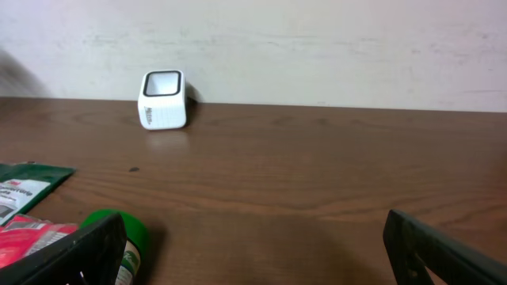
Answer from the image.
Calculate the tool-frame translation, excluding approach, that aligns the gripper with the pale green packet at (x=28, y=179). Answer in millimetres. left by 319, down by 129
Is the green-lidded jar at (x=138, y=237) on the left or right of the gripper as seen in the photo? left
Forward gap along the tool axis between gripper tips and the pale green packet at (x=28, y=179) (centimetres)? 23.4
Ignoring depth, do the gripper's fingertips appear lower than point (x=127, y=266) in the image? no
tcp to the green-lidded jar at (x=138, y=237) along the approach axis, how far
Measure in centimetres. 10.6
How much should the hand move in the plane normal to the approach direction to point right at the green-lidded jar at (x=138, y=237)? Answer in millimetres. left by 105, down by 108
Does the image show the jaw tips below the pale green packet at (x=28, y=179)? yes
